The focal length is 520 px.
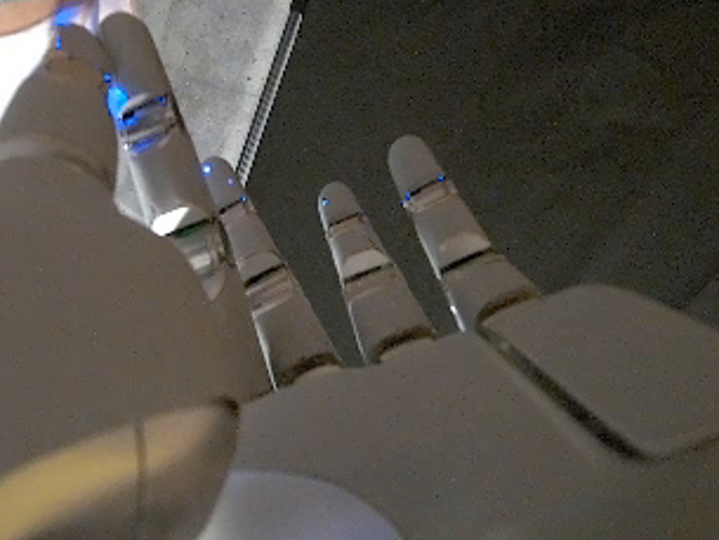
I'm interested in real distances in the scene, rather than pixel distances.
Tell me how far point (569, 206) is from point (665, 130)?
4.09 inches

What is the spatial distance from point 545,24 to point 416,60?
0.170 m

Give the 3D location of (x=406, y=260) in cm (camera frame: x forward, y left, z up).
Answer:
(77.7, -5.8, 1.3)

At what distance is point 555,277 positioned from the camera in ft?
2.111

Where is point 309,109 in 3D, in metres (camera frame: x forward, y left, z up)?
(0.903, 0.091, 0.255)

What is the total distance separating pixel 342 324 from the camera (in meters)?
0.869

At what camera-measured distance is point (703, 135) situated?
0.557 metres

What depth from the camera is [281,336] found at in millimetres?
138

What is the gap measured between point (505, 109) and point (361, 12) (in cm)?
28.6

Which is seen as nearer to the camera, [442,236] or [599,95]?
[442,236]

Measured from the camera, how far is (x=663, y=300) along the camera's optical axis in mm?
577

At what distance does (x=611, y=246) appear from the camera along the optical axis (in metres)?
0.607

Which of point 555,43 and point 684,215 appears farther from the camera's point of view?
point 555,43

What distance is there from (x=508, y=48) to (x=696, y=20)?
0.175m

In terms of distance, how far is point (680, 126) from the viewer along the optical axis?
56.8cm

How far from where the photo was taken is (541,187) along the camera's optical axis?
2.133 ft

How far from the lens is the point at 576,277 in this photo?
24.69 inches

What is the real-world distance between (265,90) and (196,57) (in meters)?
0.148

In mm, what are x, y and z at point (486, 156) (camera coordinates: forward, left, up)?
(691, -146, 128)

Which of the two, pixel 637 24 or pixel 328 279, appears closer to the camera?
pixel 637 24

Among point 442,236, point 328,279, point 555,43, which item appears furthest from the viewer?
point 328,279

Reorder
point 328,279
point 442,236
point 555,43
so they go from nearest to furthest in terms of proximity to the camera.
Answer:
point 442,236 → point 555,43 → point 328,279

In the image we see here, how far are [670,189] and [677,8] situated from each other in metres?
0.157
